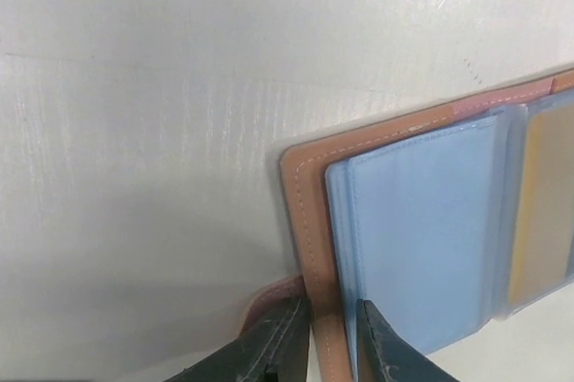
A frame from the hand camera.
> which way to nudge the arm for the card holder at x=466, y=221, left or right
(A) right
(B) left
A
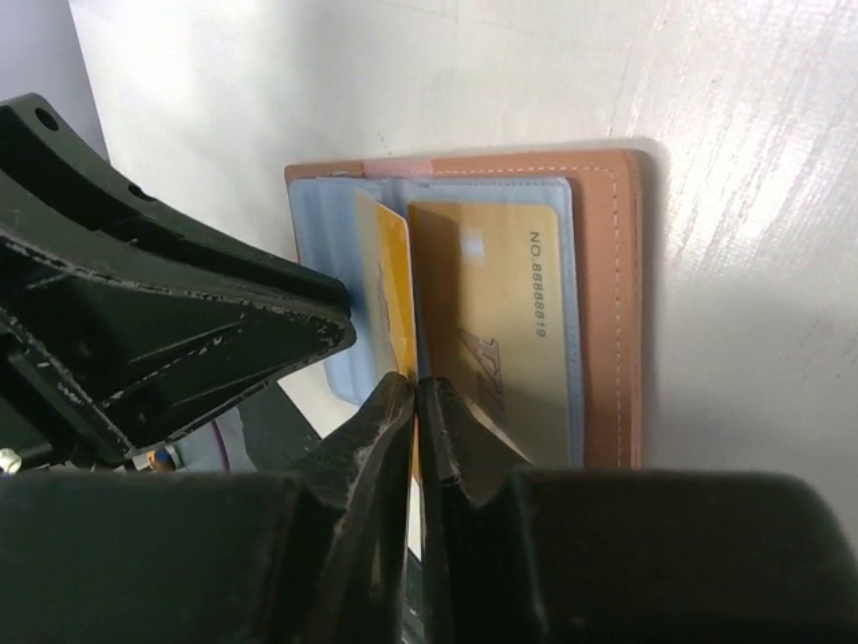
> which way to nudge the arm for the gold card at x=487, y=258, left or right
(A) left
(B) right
B
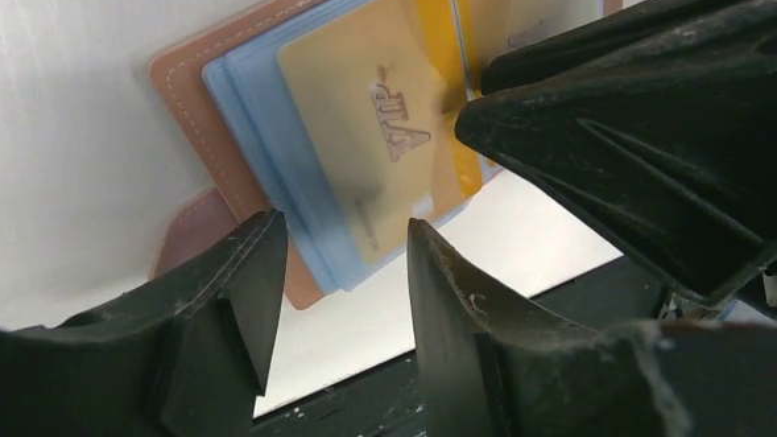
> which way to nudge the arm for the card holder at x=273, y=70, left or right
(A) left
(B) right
A
